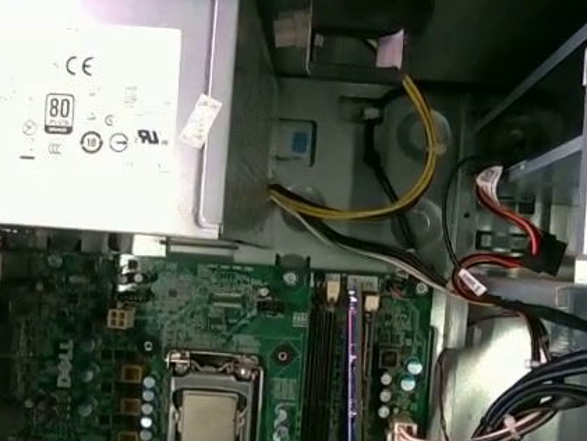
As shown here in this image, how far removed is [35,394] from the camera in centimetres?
30.8

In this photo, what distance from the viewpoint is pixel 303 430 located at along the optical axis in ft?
0.96

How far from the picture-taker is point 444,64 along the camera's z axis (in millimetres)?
267

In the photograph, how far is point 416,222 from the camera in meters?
0.32

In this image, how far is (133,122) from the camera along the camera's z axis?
170mm

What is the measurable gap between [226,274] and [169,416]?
0.08 m

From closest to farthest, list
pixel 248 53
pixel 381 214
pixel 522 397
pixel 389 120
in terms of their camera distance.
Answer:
pixel 248 53, pixel 522 397, pixel 381 214, pixel 389 120

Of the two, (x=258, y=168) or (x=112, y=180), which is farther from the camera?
(x=258, y=168)

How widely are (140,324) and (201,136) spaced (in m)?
0.17

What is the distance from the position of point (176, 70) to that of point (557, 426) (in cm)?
28.8

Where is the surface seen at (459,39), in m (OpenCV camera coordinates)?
(0.067, -0.072, 0.226)

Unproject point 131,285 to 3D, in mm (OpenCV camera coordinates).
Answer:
(-90, 36, 310)

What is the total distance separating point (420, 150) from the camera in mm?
318

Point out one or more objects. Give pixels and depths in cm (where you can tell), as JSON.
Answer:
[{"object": "CPU socket", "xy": [214, 419], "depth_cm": 29.5}, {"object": "ram", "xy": [353, 373]}]

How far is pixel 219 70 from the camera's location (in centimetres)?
17.0

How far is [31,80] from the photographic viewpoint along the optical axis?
0.17m

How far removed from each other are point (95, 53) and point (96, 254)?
164 millimetres

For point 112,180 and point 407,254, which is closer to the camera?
point 112,180
